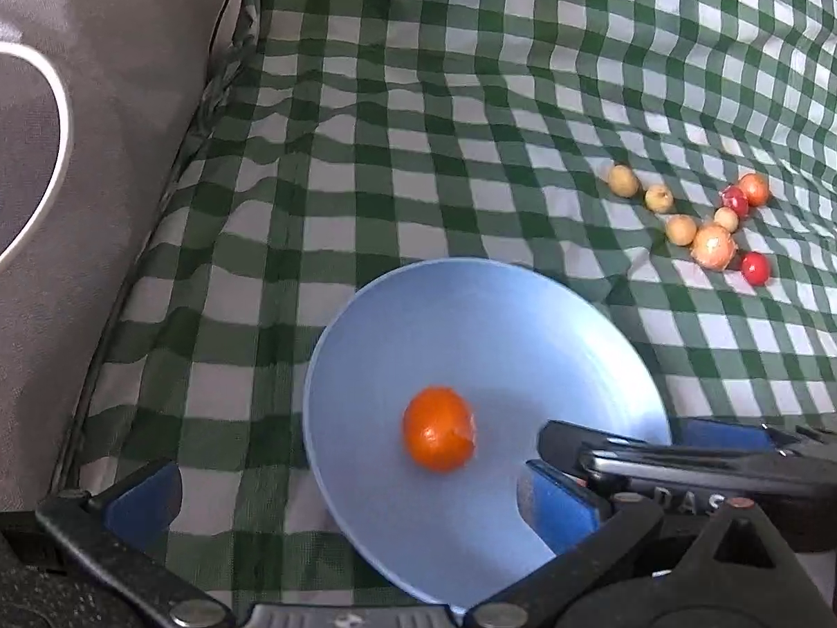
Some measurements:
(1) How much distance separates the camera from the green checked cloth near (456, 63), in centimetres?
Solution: about 45.3 cm
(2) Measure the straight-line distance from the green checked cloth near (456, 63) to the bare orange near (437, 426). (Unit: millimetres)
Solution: about 398 mm
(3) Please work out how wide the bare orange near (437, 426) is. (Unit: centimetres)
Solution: about 3.2 cm
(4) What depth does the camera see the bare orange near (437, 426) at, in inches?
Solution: about 8.4 in
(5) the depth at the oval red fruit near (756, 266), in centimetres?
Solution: about 33.8 cm
